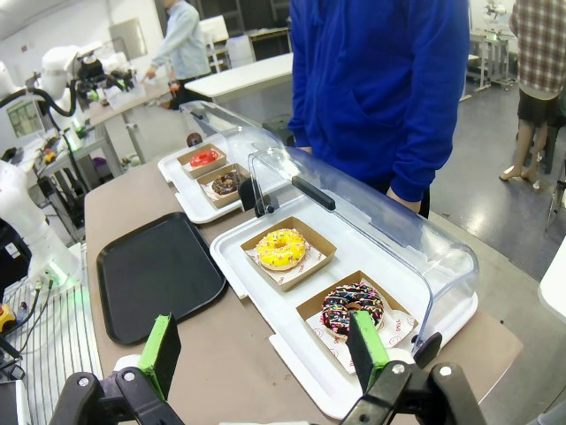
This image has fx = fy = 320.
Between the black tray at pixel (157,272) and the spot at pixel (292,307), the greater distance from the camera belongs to the black tray at pixel (157,272).
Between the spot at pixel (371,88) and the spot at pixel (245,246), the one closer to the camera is the spot at pixel (371,88).
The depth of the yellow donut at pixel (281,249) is 59 cm.
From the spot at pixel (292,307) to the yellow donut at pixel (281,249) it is 12 cm.
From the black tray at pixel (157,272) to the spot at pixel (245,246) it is 20 cm.
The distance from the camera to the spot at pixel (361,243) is 61 cm.
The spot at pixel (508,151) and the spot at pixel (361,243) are 270 cm apart.
